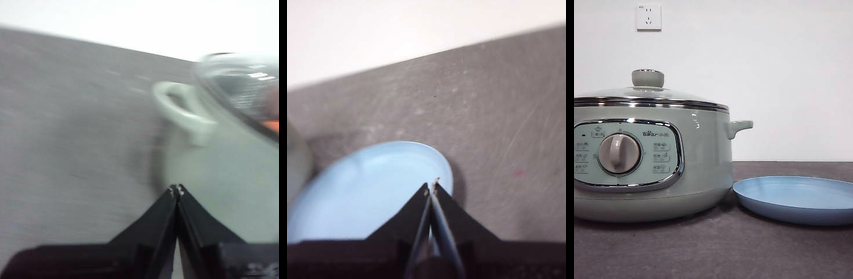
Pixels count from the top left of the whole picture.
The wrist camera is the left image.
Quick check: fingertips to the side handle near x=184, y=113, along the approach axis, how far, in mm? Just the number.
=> 83
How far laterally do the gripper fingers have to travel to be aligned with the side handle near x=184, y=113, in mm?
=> 6 right
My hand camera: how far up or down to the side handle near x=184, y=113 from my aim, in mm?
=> 19 up
